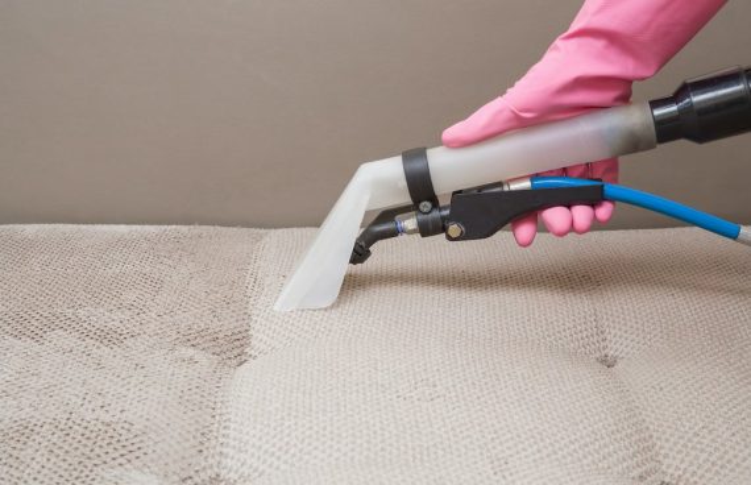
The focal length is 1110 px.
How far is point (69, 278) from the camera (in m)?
0.953
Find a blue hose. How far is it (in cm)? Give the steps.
Pixel: (647, 203)
Edges: (534, 177), (739, 229)
Size in pixels = sqrt((739 - 534)^2 + (229 - 177)^2) = 211 px
True size ≈ 16.3 cm
Depth = focal length * true size / size in pixels = 1110 * 16.3 / 211 = 85.7 cm
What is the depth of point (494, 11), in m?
0.983
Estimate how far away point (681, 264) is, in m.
0.968
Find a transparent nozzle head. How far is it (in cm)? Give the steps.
Pixel: (327, 253)
Edges: (298, 309), (366, 181)
Size in pixels = sqrt((366 - 298)^2 + (309 - 181)^2) = 145 px
True size ≈ 11.7 cm
Depth = focal length * true size / size in pixels = 1110 * 11.7 / 145 = 89.6 cm
